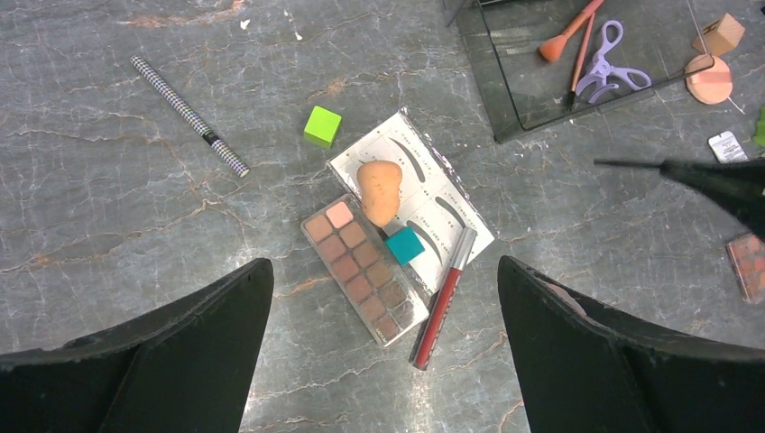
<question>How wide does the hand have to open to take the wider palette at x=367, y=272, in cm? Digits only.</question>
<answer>5.2</answer>
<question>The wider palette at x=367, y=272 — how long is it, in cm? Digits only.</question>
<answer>12.9</answer>
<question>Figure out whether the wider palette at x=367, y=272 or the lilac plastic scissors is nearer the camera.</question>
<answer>wider palette</answer>
